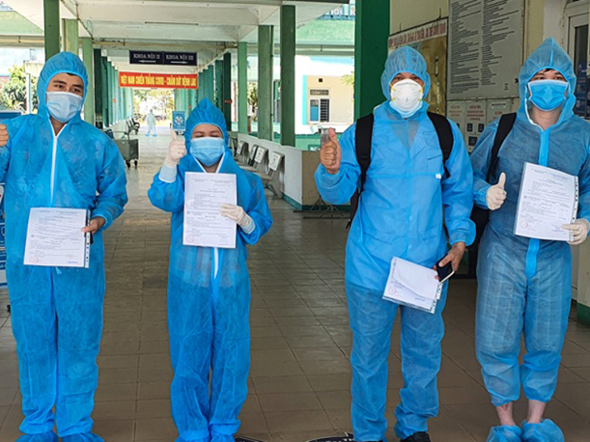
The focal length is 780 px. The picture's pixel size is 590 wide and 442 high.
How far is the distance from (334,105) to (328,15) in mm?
12944

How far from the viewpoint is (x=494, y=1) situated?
6.85m

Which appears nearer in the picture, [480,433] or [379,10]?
[480,433]

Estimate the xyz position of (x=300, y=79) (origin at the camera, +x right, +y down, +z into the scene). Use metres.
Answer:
(0.27, -6.68, 36.82)

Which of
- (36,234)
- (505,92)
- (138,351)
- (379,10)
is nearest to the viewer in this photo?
(36,234)

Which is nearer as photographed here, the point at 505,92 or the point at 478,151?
the point at 478,151

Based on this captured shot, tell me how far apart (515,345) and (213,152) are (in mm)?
1661

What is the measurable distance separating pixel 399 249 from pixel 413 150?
0.44m

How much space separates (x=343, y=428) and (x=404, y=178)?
55.4 inches

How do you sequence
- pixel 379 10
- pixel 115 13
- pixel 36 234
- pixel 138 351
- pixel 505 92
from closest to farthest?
pixel 36 234
pixel 138 351
pixel 505 92
pixel 379 10
pixel 115 13

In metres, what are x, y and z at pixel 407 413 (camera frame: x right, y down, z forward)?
(0.52, 0.90, 3.65)

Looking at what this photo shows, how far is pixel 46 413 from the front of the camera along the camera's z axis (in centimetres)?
359

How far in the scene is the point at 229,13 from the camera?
18.6 m

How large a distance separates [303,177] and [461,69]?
17.7 ft

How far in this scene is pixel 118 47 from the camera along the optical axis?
2883 cm

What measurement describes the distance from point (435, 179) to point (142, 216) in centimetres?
936

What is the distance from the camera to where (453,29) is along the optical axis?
7.69 meters

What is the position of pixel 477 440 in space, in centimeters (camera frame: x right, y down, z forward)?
(90, 109, 386)

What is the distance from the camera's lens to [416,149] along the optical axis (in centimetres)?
341

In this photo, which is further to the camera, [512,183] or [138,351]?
[138,351]

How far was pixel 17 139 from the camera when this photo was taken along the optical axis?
3486 millimetres

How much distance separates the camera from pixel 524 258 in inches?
140

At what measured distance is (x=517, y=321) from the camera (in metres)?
3.62
